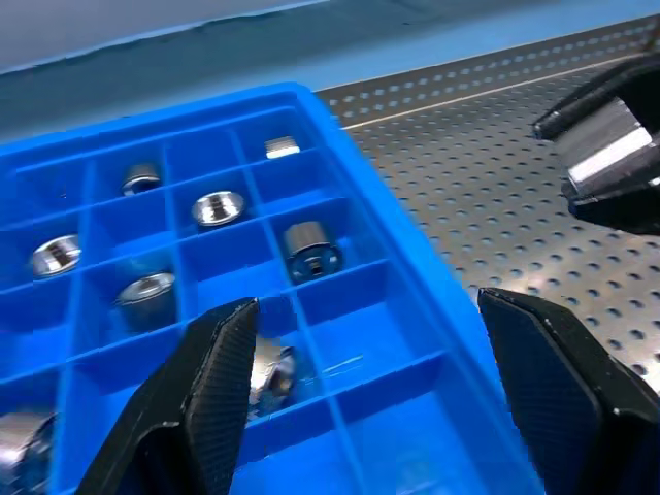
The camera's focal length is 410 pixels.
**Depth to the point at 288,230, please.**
0.231 meters

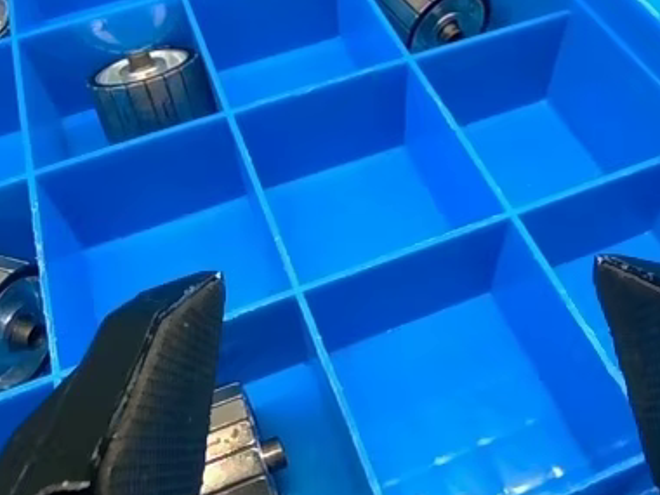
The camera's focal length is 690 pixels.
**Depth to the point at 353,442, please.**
0.128 meters

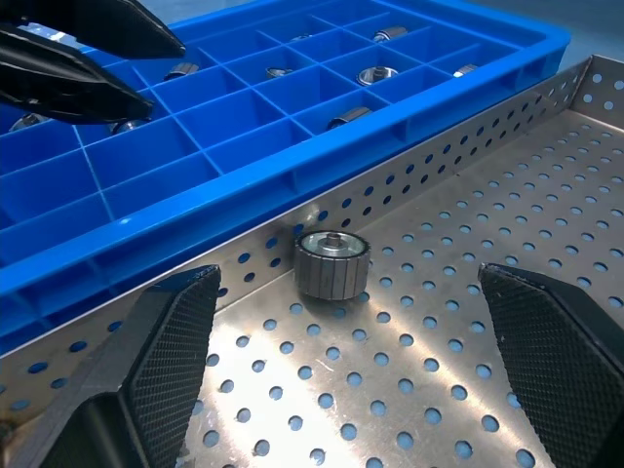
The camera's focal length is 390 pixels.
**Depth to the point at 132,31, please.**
0.195 meters

